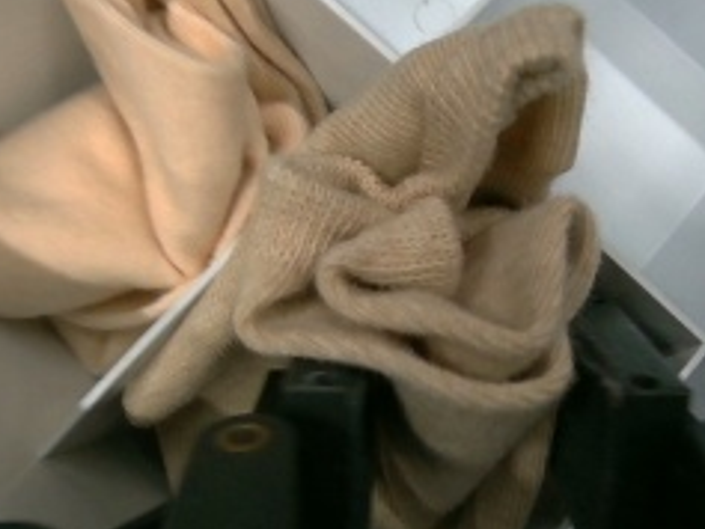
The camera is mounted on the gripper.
the point at [66, 450] depth estimate (inches)	3.8
camera range gap the point at [703, 43] over the point at [471, 170] (inches)	3.4
estimated depth of the point at [661, 16] (inches)	6.2
the point at [406, 105] depth (from camera) (inches)	2.8
straight-line distance the point at [406, 105] to the point at [66, 450] (inches)	2.8
depth of the point at [22, 43] (inches)	4.7
